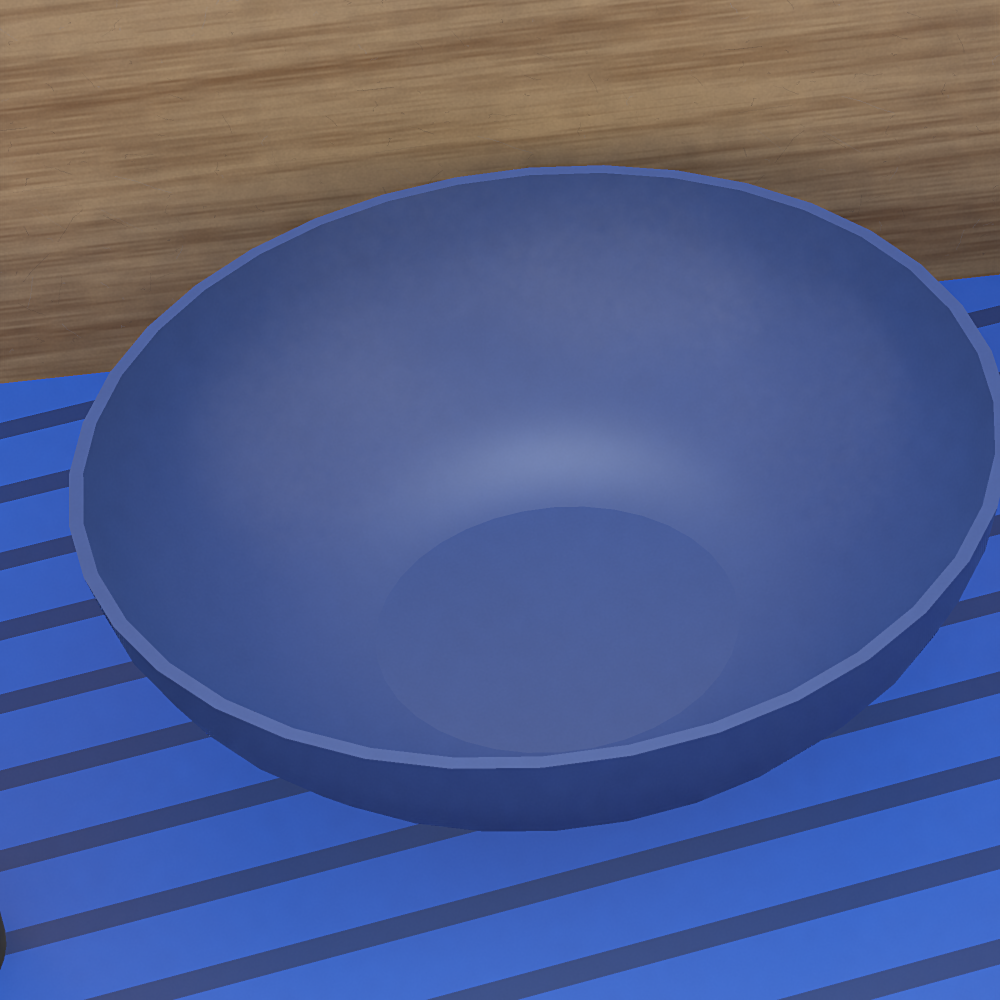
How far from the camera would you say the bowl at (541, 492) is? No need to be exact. It's roughly 32 inches from the lens.
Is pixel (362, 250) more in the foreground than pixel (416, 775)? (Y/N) N
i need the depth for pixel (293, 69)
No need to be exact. 32 inches or so.
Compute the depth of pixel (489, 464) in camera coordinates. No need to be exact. Depth: 32 inches.
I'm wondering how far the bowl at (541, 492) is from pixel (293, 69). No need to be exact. Approximately 4 inches.
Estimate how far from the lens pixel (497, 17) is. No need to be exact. Close to 32 inches.
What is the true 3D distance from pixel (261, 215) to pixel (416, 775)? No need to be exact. Roughly 8 inches in a straight line.
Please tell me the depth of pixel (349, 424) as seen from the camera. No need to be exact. 32 inches, roughly.
